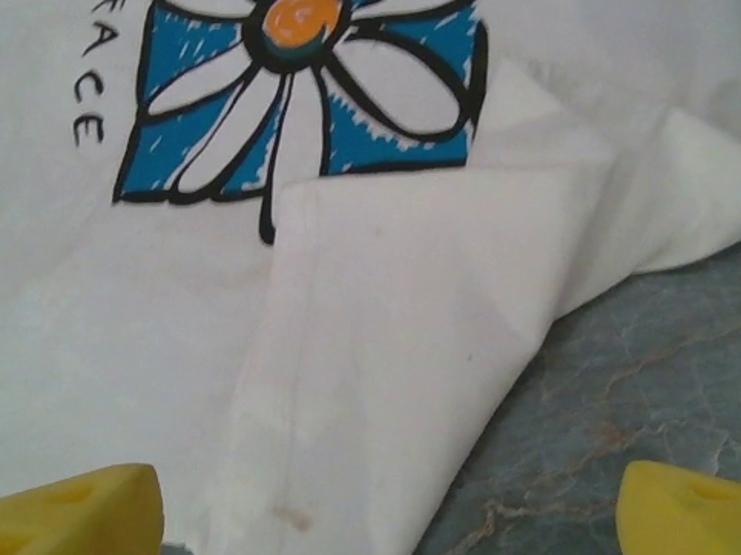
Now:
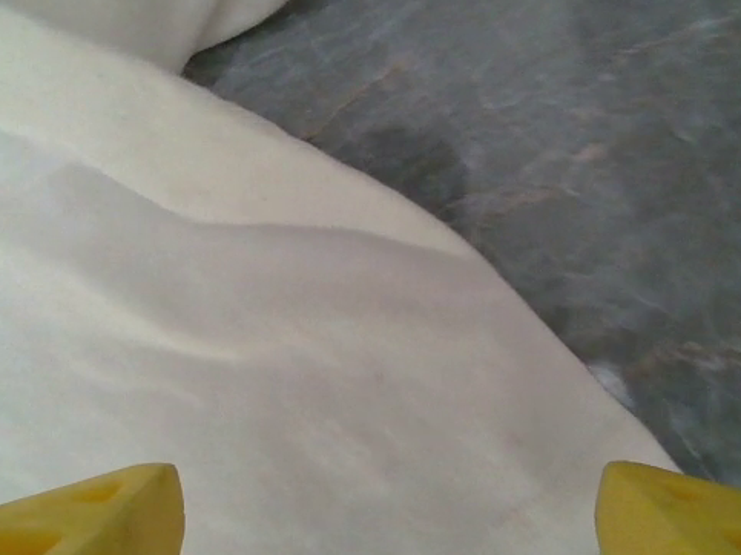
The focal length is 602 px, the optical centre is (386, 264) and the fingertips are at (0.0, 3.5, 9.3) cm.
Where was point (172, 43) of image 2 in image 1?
[630, 262]
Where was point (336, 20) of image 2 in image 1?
out of view
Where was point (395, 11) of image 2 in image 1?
out of view
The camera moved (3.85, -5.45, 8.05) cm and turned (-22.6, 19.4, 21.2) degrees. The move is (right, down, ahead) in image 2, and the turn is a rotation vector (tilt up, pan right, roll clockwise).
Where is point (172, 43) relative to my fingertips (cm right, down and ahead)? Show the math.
Match in image 1: (630, 262)
Lens distortion: small
With the camera's turn undone = (630, 262) rotated by (22.6, -19.4, -21.2) degrees = (366, -33)
Parallax in x = 366 - 172 = 194 px
Pixels from centre = 366 - 386 = -20 px
Depth = (focal length × move right - pixels from centre × move ahead) / parallax = (602 × 3.85 - (-20) × 8.05) / 194 = (2317.7 - (-161)) / 194 = 2478.7 / 194 = 12.8 cm
Right of the camera = (x - centre x) × depth / focal length = (172 - 386) × 12.8 / 602 = -4.6 cm
Down from the camera = (y - centre y) × depth / focal length = (43 - 264) × 12.8 / 602 = -4.7 cm
Offset = (right, down, depth) - fingertips = (-4.6, -4.7, 12.8) - (0.0, 3.5, 9.3) = (-4.6, -8.2, 3.5) cm
Would closing now pinch that exact spot? no
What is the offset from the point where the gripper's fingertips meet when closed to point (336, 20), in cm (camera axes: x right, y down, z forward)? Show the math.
Match in image 1: out of view, so can't triangulate
Depth ≈ 12.2 cm
Right of the camera = (x - centre x) × depth / focal length = (336 - 386) × 12.2 / 602 = -1.0 cm
Down from the camera = (y - centre y) × depth / focal length = (20 - 264) × 12.2 / 602 = -4.9 cm
Offset = (right, down, depth) - fingertips = (-1.0, -4.9, 12.2) - (0.0, 3.5, 9.3) = (-1.0, -8.4, 2.9) cm
Would closing now pinch that exact spot? no
